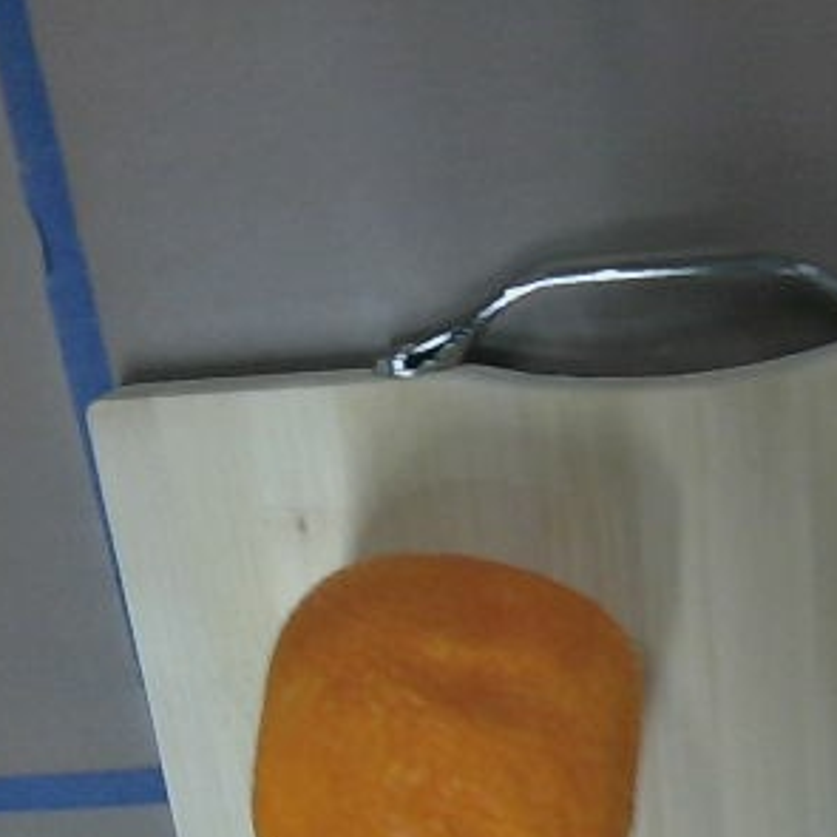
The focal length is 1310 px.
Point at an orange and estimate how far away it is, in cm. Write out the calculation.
Position in the image: (449, 750)
Edges: (258, 729), (635, 777)
Size in the image = sqrt((635 - 258)**2 + (777 - 729)**2) = 380 px
Real size ~ 6.6 cm
Depth = focal length * real size / size in the image = 1310 * 6.6 / 380 = 22.8 cm
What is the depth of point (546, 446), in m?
0.262
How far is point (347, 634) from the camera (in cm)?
22.2
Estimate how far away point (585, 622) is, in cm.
22.9
